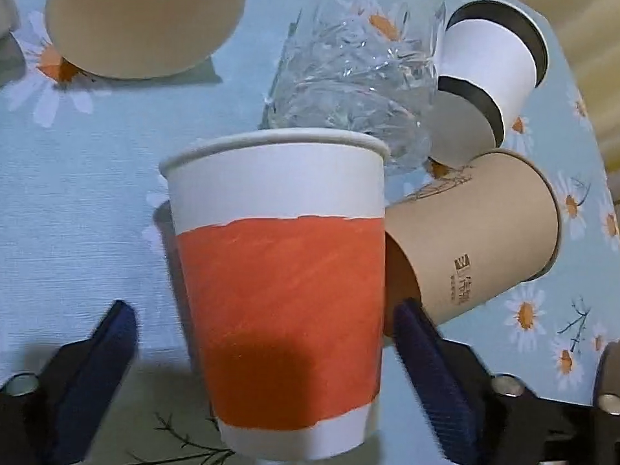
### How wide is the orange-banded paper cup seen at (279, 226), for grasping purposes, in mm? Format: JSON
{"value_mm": 56}

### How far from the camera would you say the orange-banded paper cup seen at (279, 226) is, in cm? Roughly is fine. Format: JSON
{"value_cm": 10}

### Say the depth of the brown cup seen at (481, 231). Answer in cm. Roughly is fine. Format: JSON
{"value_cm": 13}

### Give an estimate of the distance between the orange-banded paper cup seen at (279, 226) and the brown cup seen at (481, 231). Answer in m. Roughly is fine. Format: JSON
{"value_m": 0.09}

